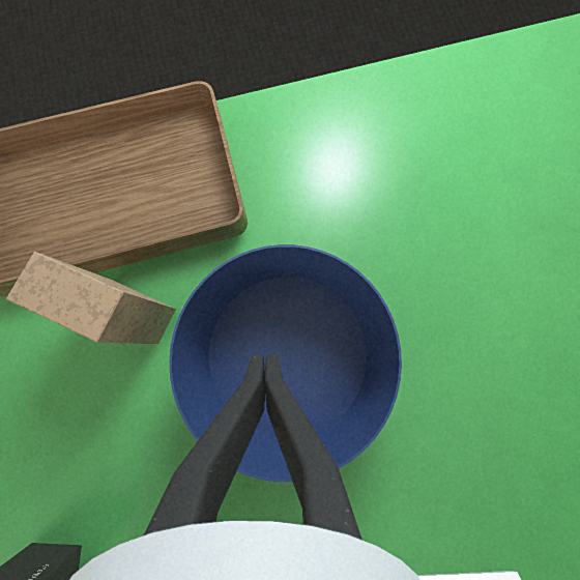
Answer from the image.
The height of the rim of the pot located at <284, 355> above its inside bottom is 72 mm.
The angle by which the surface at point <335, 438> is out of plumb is 6 degrees.
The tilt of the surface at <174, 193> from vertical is 90 degrees.
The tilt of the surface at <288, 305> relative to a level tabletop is 0 degrees.
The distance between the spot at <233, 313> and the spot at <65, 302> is 129 mm.
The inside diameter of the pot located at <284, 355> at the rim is 155 mm.
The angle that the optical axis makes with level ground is 80 degrees.
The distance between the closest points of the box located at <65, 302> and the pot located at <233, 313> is 35 mm.
